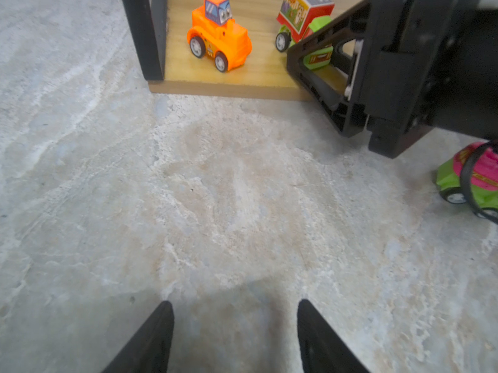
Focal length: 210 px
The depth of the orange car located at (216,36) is 148 millimetres.
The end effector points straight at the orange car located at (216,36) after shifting 11 millimetres left and 112 millimetres up.
